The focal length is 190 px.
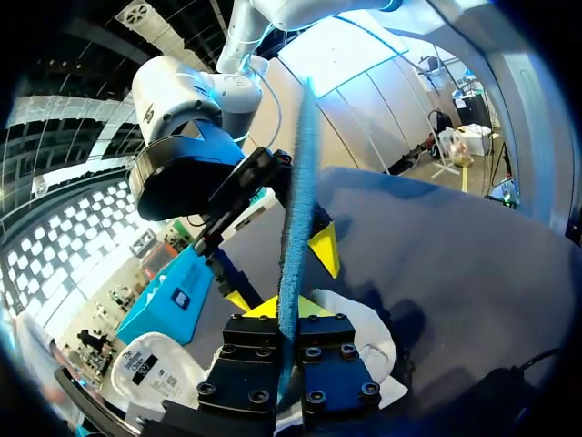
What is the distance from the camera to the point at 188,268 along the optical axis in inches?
21.76

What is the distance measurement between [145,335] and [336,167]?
0.862 meters

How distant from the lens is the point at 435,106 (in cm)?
162.0

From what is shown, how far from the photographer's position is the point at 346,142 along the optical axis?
1.920 metres

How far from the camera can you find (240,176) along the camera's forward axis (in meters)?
0.143

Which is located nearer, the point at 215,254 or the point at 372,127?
the point at 215,254

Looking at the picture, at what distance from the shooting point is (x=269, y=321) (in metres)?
0.084

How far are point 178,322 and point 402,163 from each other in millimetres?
2532

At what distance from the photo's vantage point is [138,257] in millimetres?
2723

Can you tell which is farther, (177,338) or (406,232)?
(177,338)

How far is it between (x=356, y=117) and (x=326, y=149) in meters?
0.495

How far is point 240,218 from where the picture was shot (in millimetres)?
1735

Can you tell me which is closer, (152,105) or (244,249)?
(152,105)

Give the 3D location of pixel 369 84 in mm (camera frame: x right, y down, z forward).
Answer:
(935, -1621, 1675)

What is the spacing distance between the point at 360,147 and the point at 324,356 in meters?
2.224

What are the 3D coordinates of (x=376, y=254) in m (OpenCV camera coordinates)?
(0.133, 0.048, 0.270)

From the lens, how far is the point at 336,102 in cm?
172.1
